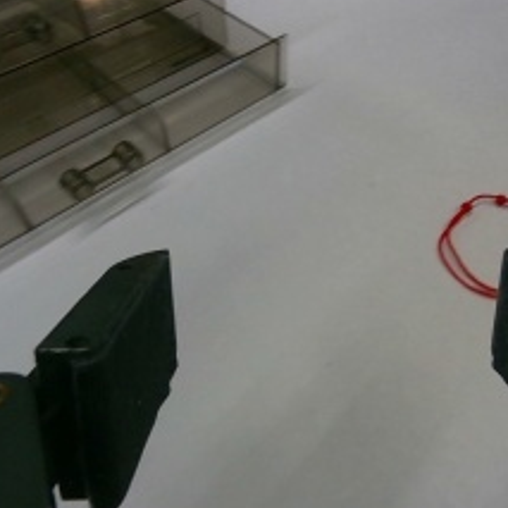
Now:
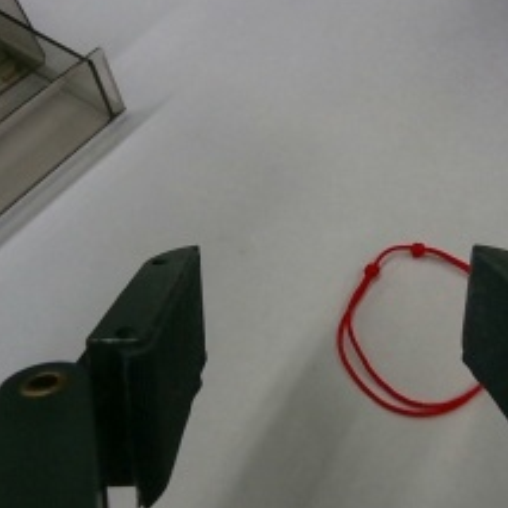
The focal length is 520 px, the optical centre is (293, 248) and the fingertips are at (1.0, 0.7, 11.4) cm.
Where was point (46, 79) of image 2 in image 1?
[229, 58]
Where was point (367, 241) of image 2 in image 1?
[464, 188]
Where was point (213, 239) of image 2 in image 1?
[348, 174]
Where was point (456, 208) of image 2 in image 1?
out of view
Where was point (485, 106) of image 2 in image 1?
out of view
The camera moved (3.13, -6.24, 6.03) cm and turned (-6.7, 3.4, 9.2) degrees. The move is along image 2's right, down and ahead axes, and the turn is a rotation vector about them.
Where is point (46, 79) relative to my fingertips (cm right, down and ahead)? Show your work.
Match in image 1: (229, 58)
Lens distortion: small
Without the rotation = (229, 58) rotated by (6.7, -3.4, -9.2) degrees = (157, 0)
Shift in x = 157 - 46 = 111 px
Pixels from centre = 157 - 293 = -136 px
Depth = (focal length × move right - pixels from centre × move ahead) / shift = (520 × 3.13 - (-136) × 6.03) / 111 = (1627.6 - (-820.08)) / 111 = 2447.68 / 111 = 22.1 cm
Right of the camera = (x - centre x) × depth / focal length = (46 - 293) × 22.1 / 520 = -10.5 cm
Down from the camera = (y - centre y) × depth / focal length = (79 - 248) × 22.1 / 520 = -7.2 cm
Offset = (right, down, depth) - fingertips = (-10.5, -7.2, 22.1) - (1.0, 0.7, 11.4) = (-11.5, -7.9, 10.7) cm
Between the fingers? no
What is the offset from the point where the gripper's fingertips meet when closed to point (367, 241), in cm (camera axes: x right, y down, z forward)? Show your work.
Match in image 1: (464, 188)
Lens distortion: small
Without the rotation = (464, 188) rotated by (6.7, -3.4, -9.2) degrees = (417, 103)
Shift in y = 103 - 241 = -138 px
Pixels from centre = 103 - 248 = -145 px
Depth = (focal length × move down - pixels from centre × move ahead) / shift = (520 × (-6.24) - (-145) × 6.03) / (-138) = (-3244.8 - (-874.35)) / (-138) = -2370.45 / (-138) = 17.2 cm
Right of the camera = (x - centre x) × depth / focal length = (367 - 293) × 17.2 / 520 = 2.4 cm
Down from the camera = (y - centre y) × depth / focal length = (241 - 248) × 17.2 / 520 = -0.2 cm
Offset = (right, down, depth) - fingertips = (2.4, -0.2, 17.2) - (1.0, 0.7, 11.4) = (1.4, -0.9, 5.8) cm
Between the fingers? no
